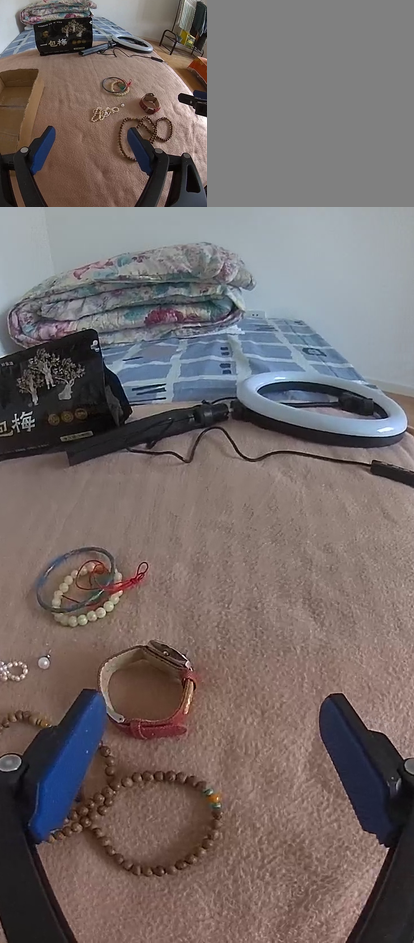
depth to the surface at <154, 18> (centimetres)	136.8
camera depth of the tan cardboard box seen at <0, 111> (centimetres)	20.3
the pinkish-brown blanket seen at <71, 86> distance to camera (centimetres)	30.2
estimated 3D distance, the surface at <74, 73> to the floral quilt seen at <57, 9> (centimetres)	88.6
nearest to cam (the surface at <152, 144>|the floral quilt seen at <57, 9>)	surface at <152, 144>
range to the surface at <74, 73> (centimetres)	33.9
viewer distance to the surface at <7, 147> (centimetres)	15.9
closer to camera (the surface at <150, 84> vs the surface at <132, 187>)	surface at <132, 187>
